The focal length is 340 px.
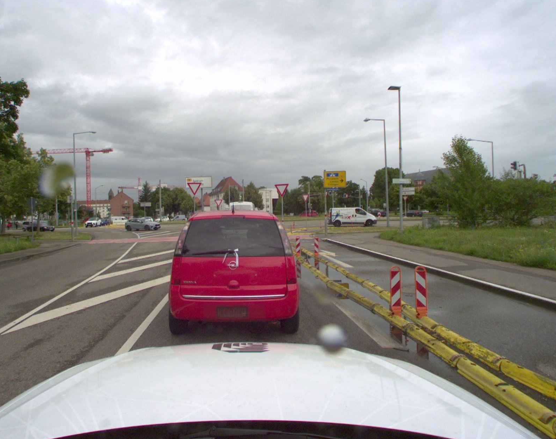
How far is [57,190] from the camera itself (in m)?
31.1

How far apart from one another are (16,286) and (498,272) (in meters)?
11.4

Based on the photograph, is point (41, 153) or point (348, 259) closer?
point (348, 259)

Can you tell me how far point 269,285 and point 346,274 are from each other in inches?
197

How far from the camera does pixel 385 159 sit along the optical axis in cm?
3157

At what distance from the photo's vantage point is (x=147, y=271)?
30.3 feet

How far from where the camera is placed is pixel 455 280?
27.2 ft

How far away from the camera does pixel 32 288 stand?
7.16 metres

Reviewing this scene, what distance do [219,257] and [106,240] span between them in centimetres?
2423

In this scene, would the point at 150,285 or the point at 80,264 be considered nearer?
the point at 150,285

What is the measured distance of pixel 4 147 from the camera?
19510 mm

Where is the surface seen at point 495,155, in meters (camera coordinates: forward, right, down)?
(45.98, 26.31, -7.92)

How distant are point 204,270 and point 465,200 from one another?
2283 cm

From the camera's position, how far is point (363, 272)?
30.5 feet

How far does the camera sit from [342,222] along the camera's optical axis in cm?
3570

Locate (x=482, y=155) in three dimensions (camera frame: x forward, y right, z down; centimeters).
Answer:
(2395, 1298, -412)

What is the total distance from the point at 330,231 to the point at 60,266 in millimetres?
20240

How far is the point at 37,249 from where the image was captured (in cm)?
1707

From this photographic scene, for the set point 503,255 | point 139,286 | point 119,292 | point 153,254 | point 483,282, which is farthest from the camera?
point 153,254

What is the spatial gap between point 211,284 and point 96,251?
14912mm

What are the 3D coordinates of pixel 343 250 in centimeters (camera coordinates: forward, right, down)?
(1476, 260, 129)

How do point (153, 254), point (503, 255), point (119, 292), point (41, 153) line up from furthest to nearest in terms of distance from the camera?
point (41, 153), point (153, 254), point (503, 255), point (119, 292)
